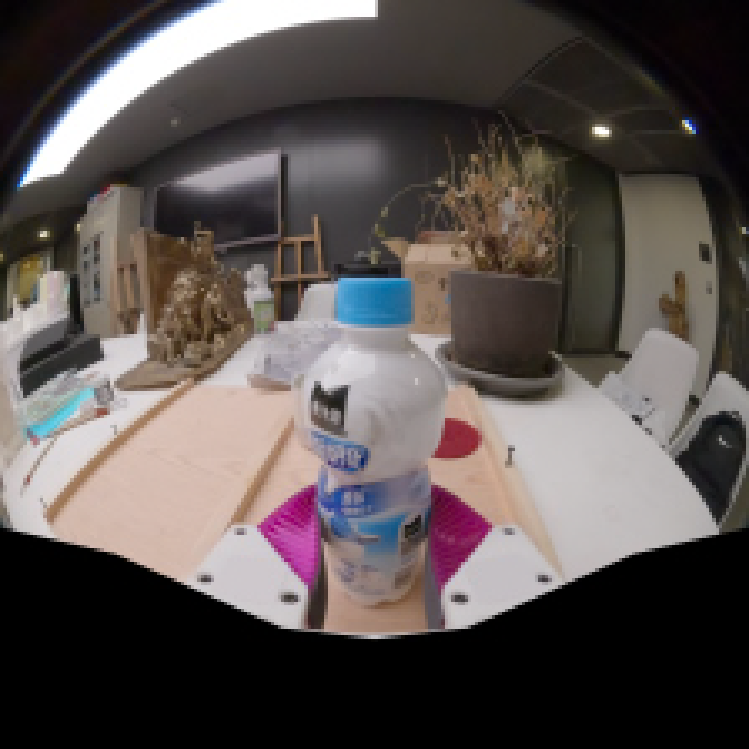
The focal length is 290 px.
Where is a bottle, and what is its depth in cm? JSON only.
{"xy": [372, 429], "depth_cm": 8.7}
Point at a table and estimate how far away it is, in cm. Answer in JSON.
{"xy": [152, 469], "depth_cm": 27.3}
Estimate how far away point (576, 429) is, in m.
0.36
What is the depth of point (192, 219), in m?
2.06
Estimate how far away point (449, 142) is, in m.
1.99
